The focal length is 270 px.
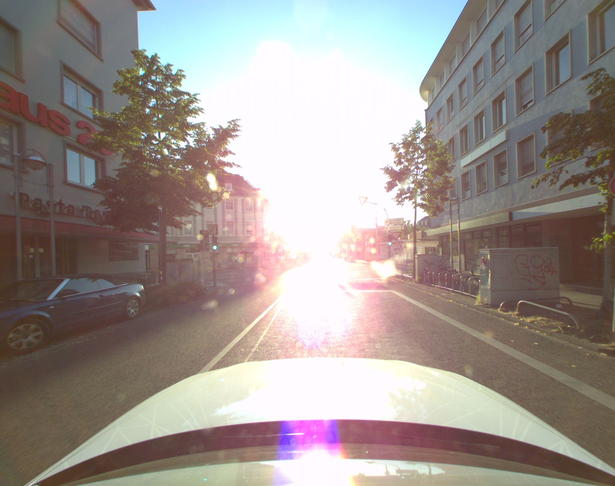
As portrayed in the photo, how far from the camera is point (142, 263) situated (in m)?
15.4

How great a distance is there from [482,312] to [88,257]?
14941 mm

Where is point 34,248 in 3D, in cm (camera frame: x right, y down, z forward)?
(-969, 21, 1014)

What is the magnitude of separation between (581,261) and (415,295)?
7.73 m

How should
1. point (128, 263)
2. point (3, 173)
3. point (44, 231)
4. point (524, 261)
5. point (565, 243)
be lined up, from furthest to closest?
point (128, 263) > point (565, 243) > point (3, 173) > point (44, 231) > point (524, 261)

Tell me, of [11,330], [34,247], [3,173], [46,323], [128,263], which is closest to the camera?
[11,330]

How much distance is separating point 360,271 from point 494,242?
38.3 feet

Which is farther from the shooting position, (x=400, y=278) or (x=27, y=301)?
(x=400, y=278)

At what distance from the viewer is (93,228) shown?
11750 millimetres

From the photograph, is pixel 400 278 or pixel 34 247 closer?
pixel 34 247

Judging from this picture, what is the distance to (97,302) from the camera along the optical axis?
6.71m

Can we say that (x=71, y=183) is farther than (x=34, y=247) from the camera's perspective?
Yes

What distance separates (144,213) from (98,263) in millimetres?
3628

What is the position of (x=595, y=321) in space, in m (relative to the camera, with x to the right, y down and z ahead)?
(5.67, 1.53, 5.04)

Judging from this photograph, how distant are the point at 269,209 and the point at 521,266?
150ft

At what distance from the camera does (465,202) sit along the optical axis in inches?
715

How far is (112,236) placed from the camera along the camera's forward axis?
10854 mm

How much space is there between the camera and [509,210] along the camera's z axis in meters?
13.7

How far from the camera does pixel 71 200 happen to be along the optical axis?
37.5ft

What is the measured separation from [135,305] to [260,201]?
36633mm

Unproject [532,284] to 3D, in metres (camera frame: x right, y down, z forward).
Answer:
(6.52, 1.20, 7.53)

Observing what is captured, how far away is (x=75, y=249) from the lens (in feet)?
37.4

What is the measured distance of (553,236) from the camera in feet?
36.7
